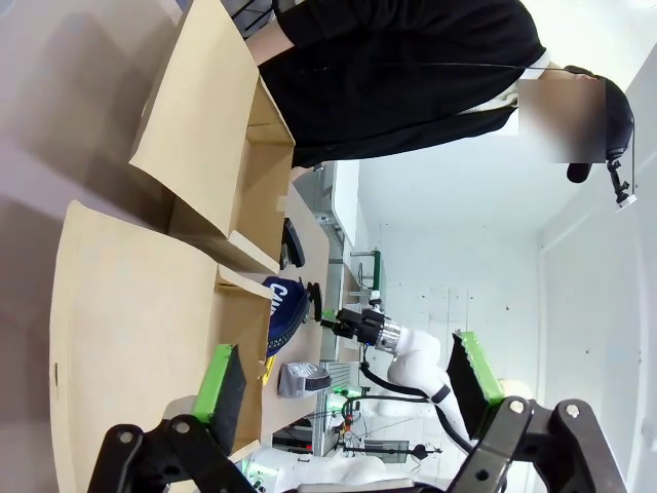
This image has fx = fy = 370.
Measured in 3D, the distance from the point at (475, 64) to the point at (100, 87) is 62.1 centimeters.
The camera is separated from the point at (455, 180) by 309.3 centimeters.
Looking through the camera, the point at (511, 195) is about 309.8 centimeters away.
